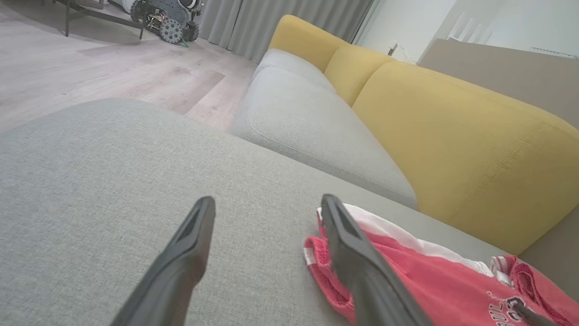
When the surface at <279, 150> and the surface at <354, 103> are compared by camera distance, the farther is the surface at <354, 103>.
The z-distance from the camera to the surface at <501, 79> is one hundred nineteen centimetres.
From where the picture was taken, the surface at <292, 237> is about thirty-one centimetres away.
